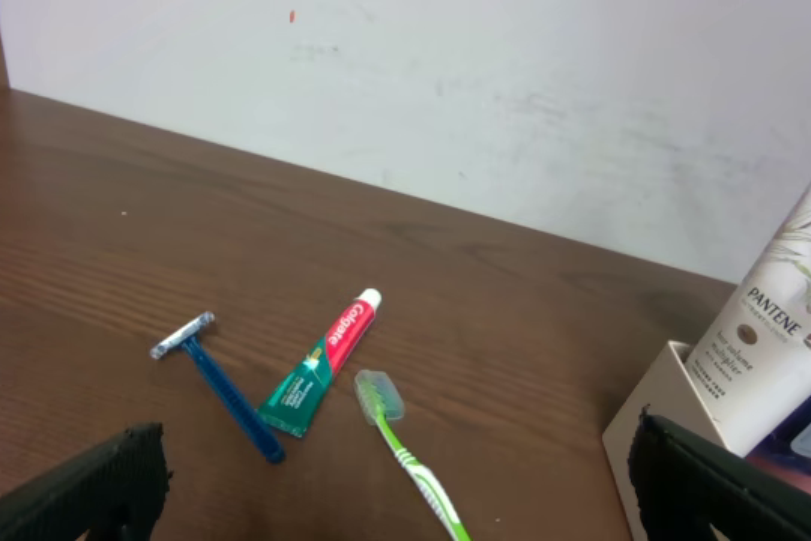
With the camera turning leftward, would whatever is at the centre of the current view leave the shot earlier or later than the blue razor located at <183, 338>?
earlier
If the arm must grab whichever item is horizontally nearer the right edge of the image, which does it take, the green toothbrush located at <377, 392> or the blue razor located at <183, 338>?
the green toothbrush
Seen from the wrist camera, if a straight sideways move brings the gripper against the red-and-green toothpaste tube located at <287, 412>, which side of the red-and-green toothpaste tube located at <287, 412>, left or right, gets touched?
right
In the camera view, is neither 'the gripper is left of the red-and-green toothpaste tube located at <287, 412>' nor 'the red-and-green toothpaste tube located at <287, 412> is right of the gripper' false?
no
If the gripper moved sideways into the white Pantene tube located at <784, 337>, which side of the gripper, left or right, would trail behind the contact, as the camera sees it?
left
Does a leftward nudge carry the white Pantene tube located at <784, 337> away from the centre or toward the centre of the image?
toward the centre
